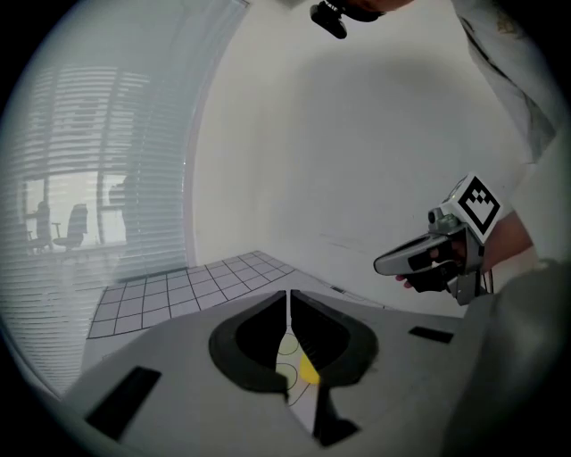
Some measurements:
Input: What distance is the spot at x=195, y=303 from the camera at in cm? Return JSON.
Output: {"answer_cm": 25.2}
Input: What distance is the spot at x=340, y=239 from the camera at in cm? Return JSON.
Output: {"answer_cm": 35.4}
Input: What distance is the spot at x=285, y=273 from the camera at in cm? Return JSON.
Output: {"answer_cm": 43.5}
